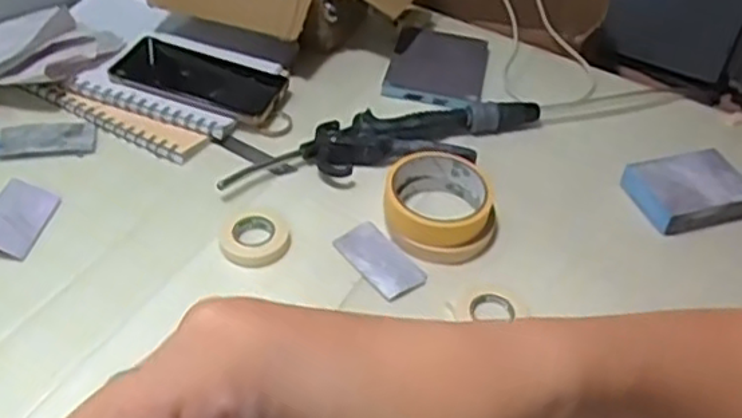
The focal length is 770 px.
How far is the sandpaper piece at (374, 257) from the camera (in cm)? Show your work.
Edge pixels: (348, 231), (410, 291)
True size ≈ 6.9 cm
Size in pixels = √((410 − 348)² + (291 − 231)²) = 86 px
Distance from the camera = focal length × true size / size in pixels = 770 × 6.9 / 86 = 61.8 cm
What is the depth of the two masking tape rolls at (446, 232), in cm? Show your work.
Edge pixels: (383, 208), (494, 208)
True size ≈ 9.1 cm
Size in pixels = 494 − 383 = 111 px
Distance from the camera = focal length × true size / size in pixels = 770 × 9.1 / 111 = 63.1 cm
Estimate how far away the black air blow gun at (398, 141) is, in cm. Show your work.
Edge pixels: (218, 187), (540, 110)
True size ≈ 30.3 cm
Size in pixels = √((540 − 218)² + (187 − 110)²) = 331 px
Distance from the camera = focal length × true size / size in pixels = 770 × 30.3 / 331 = 70.5 cm
